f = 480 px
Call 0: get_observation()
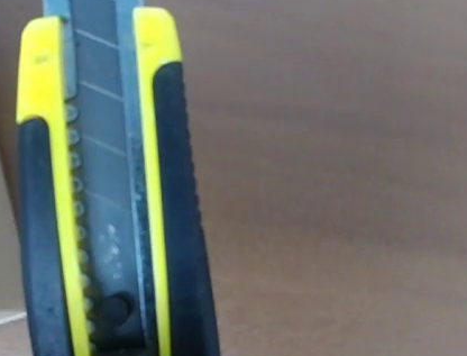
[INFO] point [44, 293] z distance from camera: 2.8 in
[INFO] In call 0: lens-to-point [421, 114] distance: 13.3 in
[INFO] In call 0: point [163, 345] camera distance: 3.0 in
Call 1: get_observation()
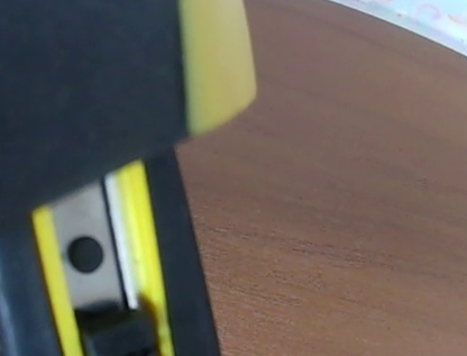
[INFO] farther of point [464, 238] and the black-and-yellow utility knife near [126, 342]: point [464, 238]
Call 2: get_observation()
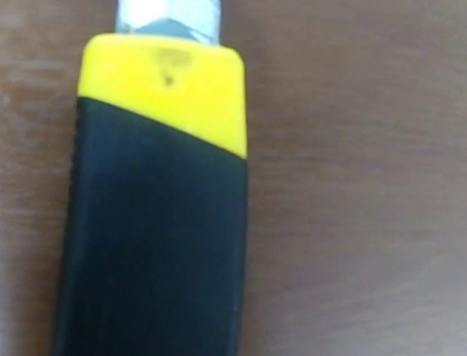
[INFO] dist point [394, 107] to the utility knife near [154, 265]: 2.7 in
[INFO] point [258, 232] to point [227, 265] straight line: 0.9 in
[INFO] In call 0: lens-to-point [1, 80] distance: 11.9 in
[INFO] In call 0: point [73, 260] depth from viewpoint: 2.9 in
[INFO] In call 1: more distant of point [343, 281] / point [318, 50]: point [318, 50]
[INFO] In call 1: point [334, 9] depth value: 18.3 in
